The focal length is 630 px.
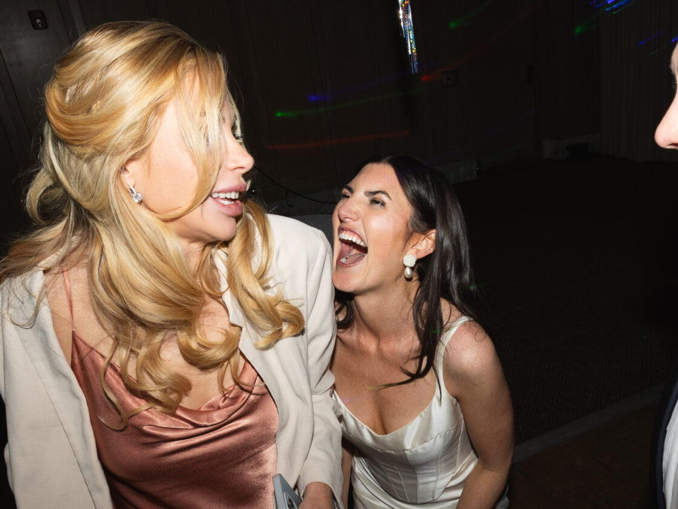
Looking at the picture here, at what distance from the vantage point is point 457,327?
1949 millimetres

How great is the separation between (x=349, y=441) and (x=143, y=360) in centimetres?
87

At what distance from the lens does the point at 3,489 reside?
4.37m

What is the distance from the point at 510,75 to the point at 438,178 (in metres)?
9.72

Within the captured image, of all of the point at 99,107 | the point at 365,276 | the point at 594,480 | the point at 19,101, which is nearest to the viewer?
the point at 99,107

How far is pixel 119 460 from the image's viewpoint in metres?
1.69

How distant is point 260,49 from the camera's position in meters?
9.57

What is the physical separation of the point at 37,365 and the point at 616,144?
1148cm

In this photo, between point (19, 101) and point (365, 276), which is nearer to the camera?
point (365, 276)

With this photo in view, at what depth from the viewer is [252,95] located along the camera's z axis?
957 centimetres

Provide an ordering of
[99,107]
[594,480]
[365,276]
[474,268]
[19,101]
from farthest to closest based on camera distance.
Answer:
[19,101]
[474,268]
[594,480]
[365,276]
[99,107]

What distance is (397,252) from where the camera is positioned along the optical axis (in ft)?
6.63

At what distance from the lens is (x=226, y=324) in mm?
1793

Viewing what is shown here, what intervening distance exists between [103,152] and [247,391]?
694mm

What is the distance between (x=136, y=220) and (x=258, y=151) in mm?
8007

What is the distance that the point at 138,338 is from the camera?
1.71 m

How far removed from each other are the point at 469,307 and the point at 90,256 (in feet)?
3.68

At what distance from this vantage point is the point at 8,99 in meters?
8.79

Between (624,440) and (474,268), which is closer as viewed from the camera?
(624,440)

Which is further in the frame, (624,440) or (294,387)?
(624,440)

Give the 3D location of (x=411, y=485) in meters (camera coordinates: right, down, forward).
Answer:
(0.25, 0.79, 2.07)

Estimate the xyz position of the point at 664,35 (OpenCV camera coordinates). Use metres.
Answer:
(5.24, -3.46, 10.14)

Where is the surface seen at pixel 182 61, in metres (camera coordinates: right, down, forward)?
(-0.35, -0.44, 1.65)
